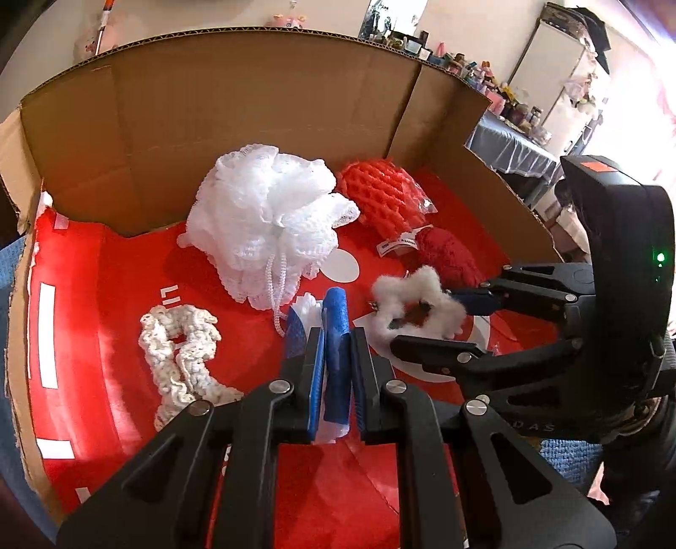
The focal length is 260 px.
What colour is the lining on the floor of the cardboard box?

Bright red

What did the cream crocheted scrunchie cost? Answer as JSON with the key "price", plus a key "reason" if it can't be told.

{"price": null, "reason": "The photo doesn't show what the scrunchie cost."}

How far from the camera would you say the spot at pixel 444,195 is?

254 millimeters

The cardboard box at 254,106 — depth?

133 millimeters

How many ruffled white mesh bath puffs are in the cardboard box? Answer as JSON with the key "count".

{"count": 1}

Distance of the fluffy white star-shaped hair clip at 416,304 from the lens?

166 millimeters

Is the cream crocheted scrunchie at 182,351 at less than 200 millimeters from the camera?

Yes

